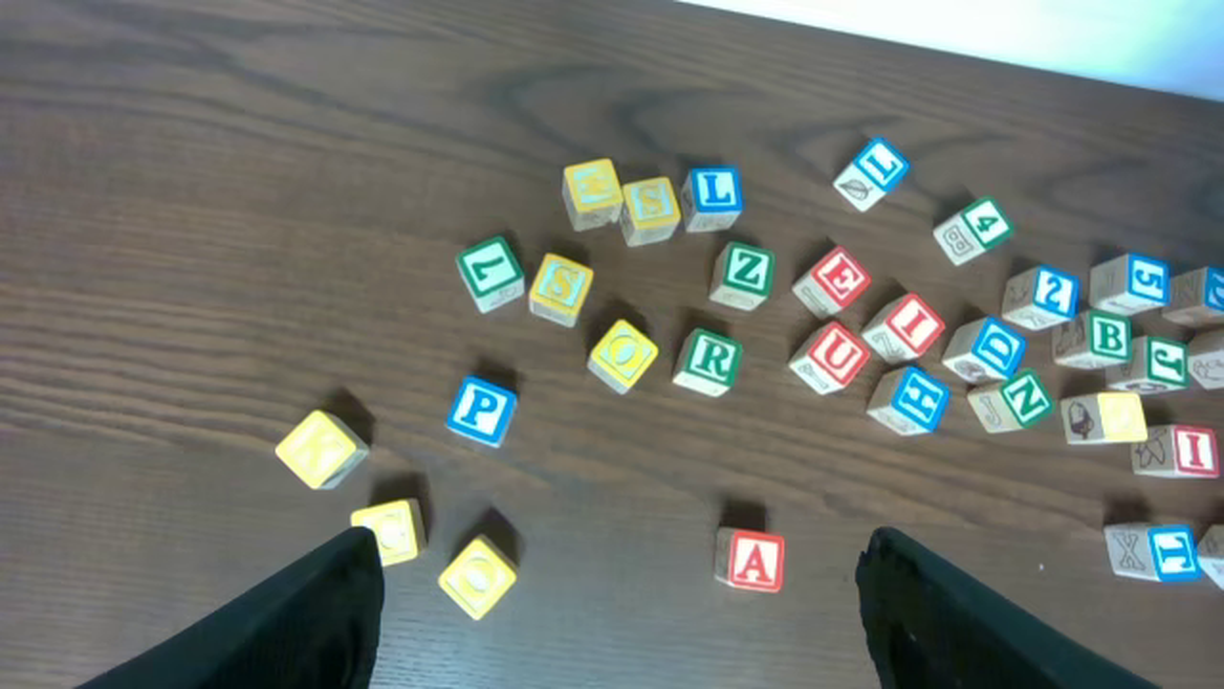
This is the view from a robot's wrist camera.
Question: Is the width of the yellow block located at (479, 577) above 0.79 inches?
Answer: Yes

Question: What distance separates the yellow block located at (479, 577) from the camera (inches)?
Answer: Approximately 12.6 inches

